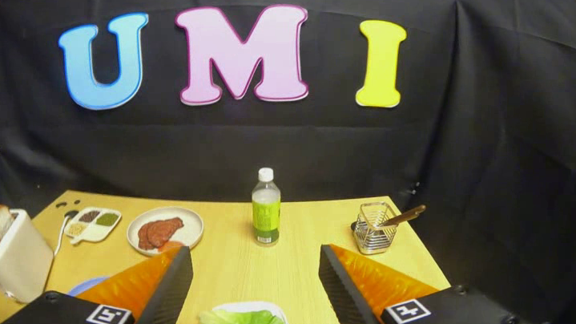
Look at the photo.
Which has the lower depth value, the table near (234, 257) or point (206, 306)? Point (206, 306), it seems.
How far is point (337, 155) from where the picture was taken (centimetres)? Depth: 83.5 cm.
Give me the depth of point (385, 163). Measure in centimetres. Estimated at 88.5 cm.
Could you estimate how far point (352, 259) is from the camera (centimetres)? The depth is 12.8 cm.
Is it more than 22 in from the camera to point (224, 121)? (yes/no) Yes.
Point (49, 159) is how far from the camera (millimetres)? It's roughly 718 mm from the lens.
